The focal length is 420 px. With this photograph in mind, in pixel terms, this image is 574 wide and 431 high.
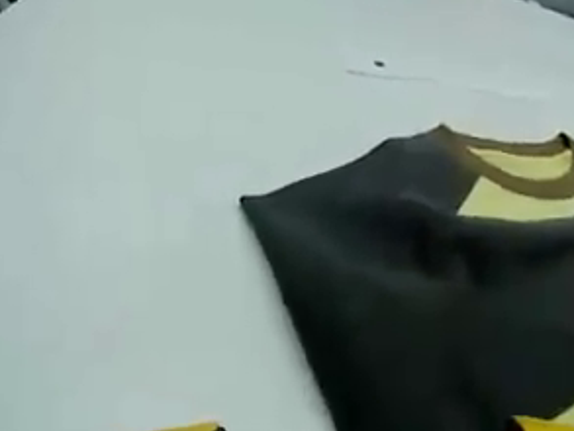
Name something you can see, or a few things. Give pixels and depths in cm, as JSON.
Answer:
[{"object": "white table", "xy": [51, 204], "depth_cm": 19.1}]

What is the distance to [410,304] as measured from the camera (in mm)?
157

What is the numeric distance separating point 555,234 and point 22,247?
27.1cm

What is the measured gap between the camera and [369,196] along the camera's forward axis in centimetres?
20.2

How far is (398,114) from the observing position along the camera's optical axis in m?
0.276

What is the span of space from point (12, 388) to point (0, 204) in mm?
108

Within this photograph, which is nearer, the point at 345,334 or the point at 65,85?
the point at 345,334

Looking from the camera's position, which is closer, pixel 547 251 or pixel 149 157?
pixel 547 251

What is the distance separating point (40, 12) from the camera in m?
0.432

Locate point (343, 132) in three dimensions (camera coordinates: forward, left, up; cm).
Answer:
(25.2, -3.4, 5.2)

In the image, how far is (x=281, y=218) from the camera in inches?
7.41

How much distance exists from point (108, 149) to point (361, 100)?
17.2 centimetres

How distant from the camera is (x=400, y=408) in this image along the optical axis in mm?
126

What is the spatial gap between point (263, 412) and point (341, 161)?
144 millimetres

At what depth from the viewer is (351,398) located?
0.422 ft

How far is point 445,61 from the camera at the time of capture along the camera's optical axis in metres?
0.368

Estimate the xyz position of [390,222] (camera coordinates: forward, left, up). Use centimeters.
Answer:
(18.8, -4.8, -0.3)

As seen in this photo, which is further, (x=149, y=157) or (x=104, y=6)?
(x=104, y=6)
